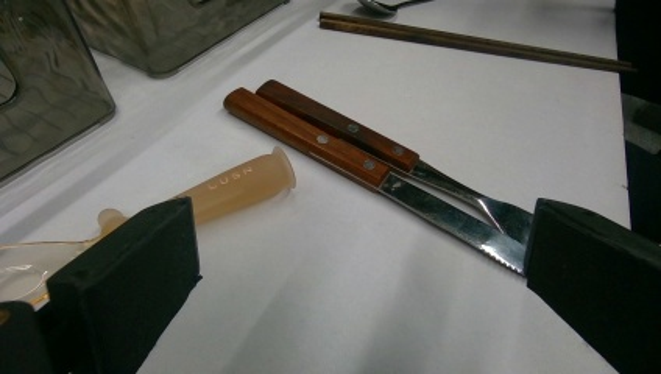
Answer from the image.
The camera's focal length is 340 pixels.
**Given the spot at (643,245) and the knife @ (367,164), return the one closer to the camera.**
The spot at (643,245)

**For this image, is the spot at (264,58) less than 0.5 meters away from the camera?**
Yes

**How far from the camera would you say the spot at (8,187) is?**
Roughly 0.150 meters

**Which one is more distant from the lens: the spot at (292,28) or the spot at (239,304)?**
The spot at (292,28)

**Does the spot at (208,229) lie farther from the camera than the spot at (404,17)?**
No

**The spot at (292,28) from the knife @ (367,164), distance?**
Roughly 0.153 meters

